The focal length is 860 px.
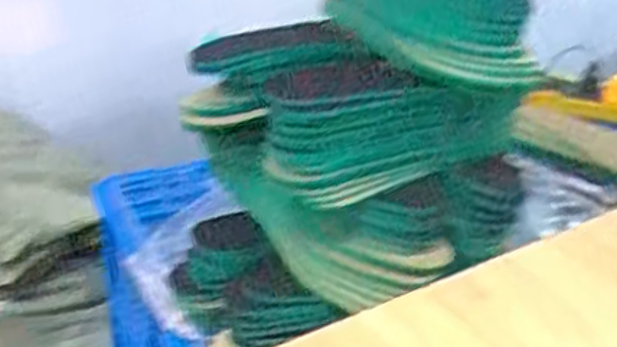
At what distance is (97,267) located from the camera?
1.323 meters

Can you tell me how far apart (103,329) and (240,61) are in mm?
692

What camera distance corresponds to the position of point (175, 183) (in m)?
1.120

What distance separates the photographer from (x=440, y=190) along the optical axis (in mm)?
759

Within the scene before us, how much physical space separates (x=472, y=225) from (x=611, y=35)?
134.3 cm

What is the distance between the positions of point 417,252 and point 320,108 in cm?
16.1

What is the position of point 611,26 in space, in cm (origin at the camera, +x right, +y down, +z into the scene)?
(69.6, -33.8, 193.0)

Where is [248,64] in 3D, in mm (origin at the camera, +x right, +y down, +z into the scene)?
(-57, -104, 820)

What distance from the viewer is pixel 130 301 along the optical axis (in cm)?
135.1

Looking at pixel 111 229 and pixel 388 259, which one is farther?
pixel 111 229

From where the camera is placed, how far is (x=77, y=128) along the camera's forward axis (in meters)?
2.068

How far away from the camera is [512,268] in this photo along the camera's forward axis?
59.6 centimetres

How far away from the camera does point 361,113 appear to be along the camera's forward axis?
28.06 inches

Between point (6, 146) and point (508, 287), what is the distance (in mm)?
1152

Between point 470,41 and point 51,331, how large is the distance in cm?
88.5

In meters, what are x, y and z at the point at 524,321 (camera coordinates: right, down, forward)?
(0.141, 0.097, 0.553)

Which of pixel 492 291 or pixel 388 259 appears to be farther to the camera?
pixel 388 259

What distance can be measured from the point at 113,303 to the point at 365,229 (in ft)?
2.319

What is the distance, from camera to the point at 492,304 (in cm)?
56.5

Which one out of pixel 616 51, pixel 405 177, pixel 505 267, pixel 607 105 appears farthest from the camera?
pixel 616 51

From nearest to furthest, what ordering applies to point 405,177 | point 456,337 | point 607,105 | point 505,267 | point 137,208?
1. point 456,337
2. point 505,267
3. point 405,177
4. point 137,208
5. point 607,105

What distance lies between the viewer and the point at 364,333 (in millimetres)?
526

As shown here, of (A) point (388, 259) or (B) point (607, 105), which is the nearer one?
(A) point (388, 259)
